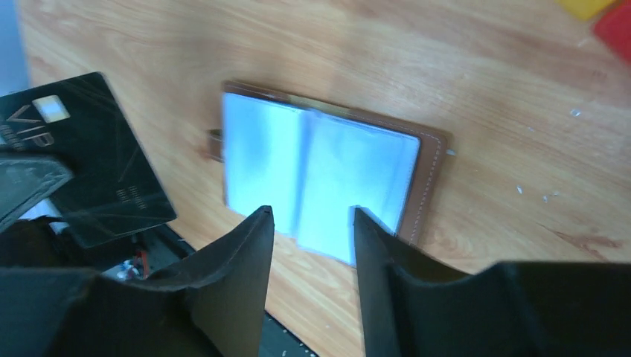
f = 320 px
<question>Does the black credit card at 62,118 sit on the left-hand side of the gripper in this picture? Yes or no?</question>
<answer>Yes</answer>
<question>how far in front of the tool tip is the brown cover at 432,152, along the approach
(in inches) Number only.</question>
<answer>1.4</answer>
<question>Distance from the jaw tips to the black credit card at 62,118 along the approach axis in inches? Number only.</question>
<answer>1.3</answer>
